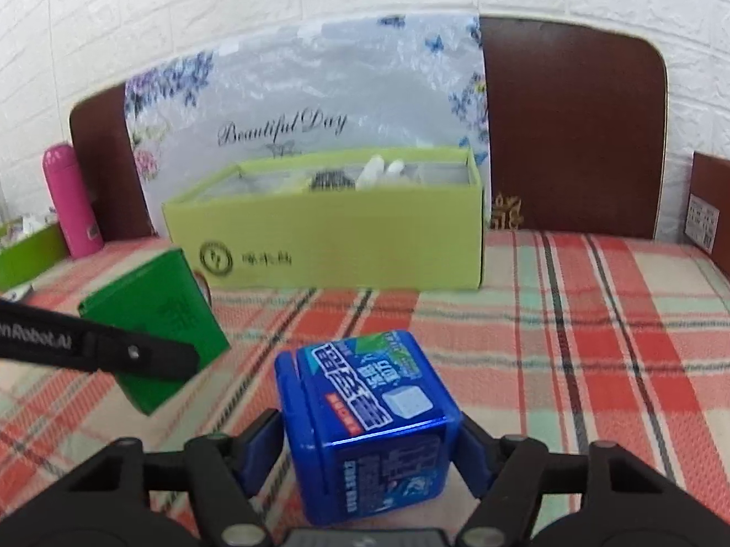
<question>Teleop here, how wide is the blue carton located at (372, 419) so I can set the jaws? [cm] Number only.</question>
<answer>4.9</answer>
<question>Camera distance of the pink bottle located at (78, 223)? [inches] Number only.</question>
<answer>21.1</answer>
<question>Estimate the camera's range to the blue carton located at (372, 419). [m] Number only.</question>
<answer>0.114</answer>
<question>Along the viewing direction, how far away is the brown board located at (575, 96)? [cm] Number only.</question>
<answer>34.5</answer>
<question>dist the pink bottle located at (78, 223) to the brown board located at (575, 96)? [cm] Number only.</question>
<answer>71.5</answer>
